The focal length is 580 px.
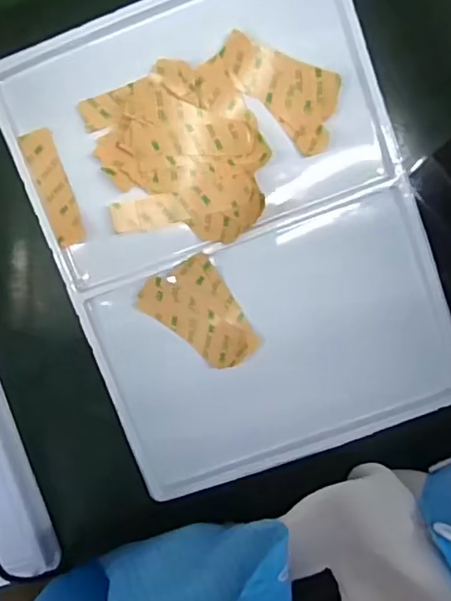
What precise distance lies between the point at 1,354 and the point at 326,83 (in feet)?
0.972

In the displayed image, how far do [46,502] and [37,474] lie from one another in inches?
0.90

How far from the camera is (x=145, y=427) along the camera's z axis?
41.5 cm

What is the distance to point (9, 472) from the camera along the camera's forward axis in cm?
40.6

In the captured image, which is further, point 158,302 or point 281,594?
point 158,302

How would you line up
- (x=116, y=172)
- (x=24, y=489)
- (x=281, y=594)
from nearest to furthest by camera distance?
(x=281, y=594) < (x=116, y=172) < (x=24, y=489)

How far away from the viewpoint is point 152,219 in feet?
1.274

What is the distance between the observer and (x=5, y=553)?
0.398 metres

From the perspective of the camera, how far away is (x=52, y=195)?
0.390 meters

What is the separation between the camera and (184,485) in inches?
16.54

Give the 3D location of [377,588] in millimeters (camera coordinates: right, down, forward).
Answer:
(70, 134, 268)

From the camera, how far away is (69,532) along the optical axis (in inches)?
17.00

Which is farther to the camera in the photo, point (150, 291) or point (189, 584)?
point (150, 291)

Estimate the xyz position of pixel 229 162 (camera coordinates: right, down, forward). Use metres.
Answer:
(0.002, -0.092, 0.388)

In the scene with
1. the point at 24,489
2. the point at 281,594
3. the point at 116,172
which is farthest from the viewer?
the point at 24,489

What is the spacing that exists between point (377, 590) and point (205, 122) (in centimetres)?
28.9

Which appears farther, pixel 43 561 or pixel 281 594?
pixel 43 561

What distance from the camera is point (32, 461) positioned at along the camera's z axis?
0.424 meters

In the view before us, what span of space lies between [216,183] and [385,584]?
25.5 centimetres

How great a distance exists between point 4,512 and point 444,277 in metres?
0.357

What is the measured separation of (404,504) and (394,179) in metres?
0.206

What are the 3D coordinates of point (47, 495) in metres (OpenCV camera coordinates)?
(-0.135, 0.148, 0.428)

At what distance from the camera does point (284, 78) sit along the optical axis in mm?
387
